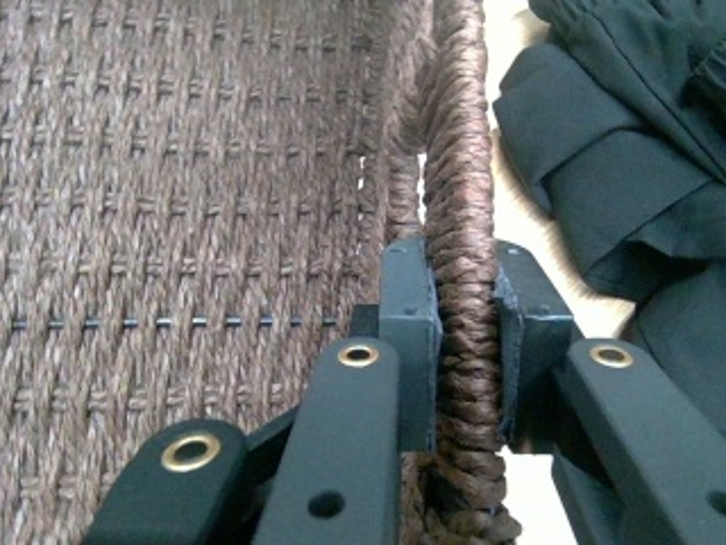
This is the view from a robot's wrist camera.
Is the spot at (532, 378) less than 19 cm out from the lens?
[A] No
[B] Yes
[B] Yes
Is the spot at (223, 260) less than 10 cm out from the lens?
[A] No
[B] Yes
[A] No
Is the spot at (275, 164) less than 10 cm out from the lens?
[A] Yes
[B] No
[B] No
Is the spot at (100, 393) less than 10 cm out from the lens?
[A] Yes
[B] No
[B] No
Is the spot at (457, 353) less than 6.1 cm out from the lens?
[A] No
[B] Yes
[A] No
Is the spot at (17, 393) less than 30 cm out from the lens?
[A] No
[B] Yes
[B] Yes
